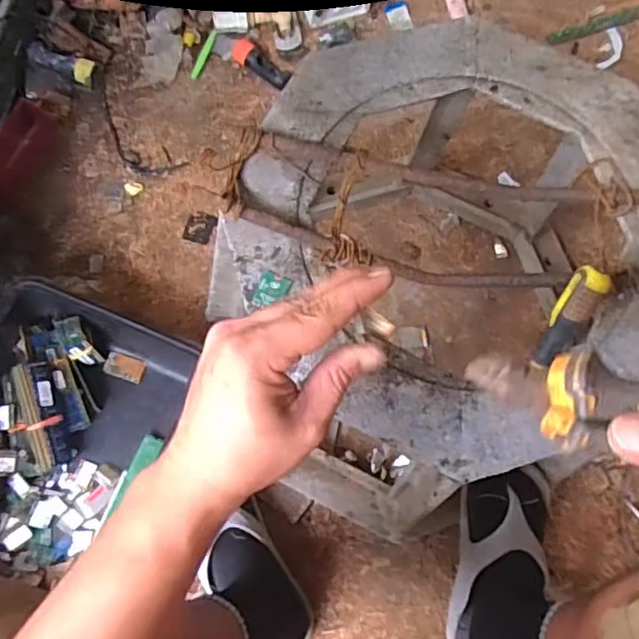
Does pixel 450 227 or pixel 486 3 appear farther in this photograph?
pixel 486 3

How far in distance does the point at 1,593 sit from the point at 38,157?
72.2cm

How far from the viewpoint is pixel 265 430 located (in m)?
0.283

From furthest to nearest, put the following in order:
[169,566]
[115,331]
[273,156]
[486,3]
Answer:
[486,3], [115,331], [273,156], [169,566]

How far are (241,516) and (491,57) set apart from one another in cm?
55.5

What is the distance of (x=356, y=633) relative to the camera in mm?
743

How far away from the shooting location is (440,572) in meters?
0.756

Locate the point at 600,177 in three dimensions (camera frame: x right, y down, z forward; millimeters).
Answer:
(246, -124, 530)

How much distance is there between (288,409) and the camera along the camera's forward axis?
0.292 meters

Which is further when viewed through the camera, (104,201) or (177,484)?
(104,201)

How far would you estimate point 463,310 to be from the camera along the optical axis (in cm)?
84.5

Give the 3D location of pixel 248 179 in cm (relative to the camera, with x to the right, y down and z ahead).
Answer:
(-6.0, -11.8, 51.0)

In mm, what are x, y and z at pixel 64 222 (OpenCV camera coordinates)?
(-373, -142, 884)

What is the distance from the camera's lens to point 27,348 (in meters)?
0.772

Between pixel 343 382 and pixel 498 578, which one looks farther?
pixel 498 578

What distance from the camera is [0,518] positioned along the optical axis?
2.314 ft

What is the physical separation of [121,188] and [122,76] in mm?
203

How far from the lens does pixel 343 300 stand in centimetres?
28.9

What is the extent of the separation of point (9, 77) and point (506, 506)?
2.964ft

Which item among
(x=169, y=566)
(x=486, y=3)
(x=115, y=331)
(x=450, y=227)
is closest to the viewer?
(x=169, y=566)

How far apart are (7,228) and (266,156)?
1.689ft

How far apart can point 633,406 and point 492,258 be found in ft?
2.174

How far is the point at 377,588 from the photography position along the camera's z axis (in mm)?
754
